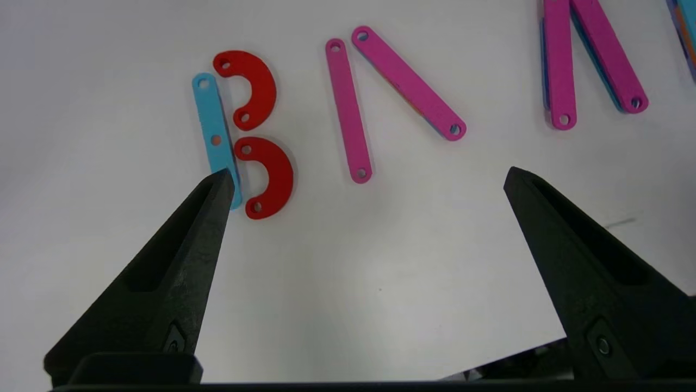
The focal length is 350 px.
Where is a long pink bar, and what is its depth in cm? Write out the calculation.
Position in the image: (612, 59)
Opposite edges: (598, 60), (622, 48)
Size in the image = √((622 − 598)² + (60 − 48)²) = 27 px
True size ≈ 2.3 cm
Distance from the camera = focal length × true size / size in the image = 350 × 2.3 / 27 = 29.8 cm
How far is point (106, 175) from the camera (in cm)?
30.9
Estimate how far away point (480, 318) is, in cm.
29.1
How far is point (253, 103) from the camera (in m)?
0.302
